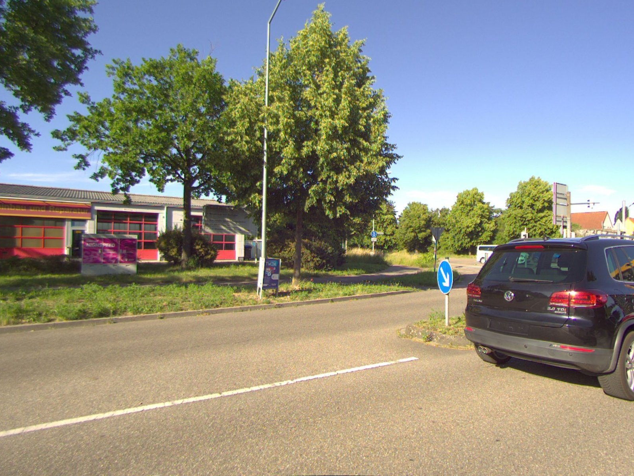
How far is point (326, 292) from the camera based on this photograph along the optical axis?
12610mm

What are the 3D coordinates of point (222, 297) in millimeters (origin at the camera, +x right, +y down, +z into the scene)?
(-2619, 1590, 10947)

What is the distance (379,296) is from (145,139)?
11.9m

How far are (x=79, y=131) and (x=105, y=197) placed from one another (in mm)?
11416

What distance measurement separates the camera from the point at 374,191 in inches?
531

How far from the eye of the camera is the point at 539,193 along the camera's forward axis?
58.1 m

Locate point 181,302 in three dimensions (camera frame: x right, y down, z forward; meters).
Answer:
(-3.49, 1.60, 10.28)

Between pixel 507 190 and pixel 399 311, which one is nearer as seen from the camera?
pixel 399 311

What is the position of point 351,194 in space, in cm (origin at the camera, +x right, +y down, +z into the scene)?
(111, -132, 1244)

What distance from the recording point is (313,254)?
71.7 ft

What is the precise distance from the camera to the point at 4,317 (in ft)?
26.5

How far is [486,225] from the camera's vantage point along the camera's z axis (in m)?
66.1

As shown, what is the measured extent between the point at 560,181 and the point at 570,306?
3428 cm

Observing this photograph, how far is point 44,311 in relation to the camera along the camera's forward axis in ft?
28.4

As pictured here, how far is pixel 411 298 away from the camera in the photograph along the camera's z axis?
1232 cm

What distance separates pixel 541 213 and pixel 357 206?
56100 millimetres

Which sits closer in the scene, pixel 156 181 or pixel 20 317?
pixel 20 317

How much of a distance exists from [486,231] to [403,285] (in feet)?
186

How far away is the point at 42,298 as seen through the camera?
954 cm

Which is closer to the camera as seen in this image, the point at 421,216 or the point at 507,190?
the point at 507,190

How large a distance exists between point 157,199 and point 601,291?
1188 inches

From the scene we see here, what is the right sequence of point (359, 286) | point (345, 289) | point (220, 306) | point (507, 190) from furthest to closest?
point (507, 190) > point (359, 286) > point (345, 289) > point (220, 306)

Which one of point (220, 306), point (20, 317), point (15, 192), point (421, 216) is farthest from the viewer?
point (421, 216)
